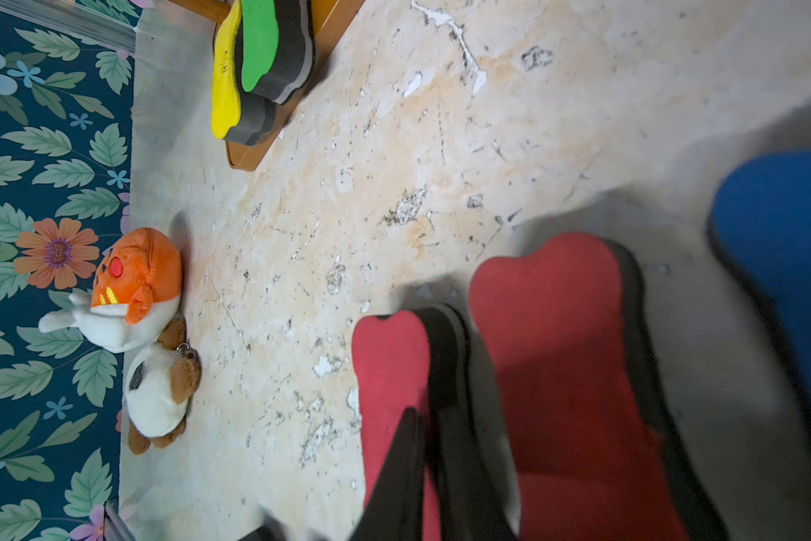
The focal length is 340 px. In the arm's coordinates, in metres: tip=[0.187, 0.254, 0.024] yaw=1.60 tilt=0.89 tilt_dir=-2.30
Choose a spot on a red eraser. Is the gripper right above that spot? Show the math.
Red eraser: pixel (387, 371)
Where the gripper would land: (464, 402)
Offset right in the picture: about -0.012 m
Offset up in the picture: about 0.012 m
Picture right, in the arm's axes = (cos(yaw), sin(yaw)) = (cos(1.60), sin(1.60)) = (-0.029, 1.000)
Picture up, in the arm's axes = (-sin(yaw), cos(yaw)) = (-1.000, -0.029)
Move = offset right * picture right + offset up * picture up = -0.012 * (-0.029, 1.000) + 0.012 * (-1.000, -0.029) = (-0.012, -0.012) m
Goal = tip + move = (0.187, 0.254) + (-0.012, -0.012) = (0.175, 0.242) m
Length of the move = sqrt((-0.012)^2 + (-0.012)^2) = 0.017 m
Lined up (within 0.02 m)? 0.017 < 0.02, so yes
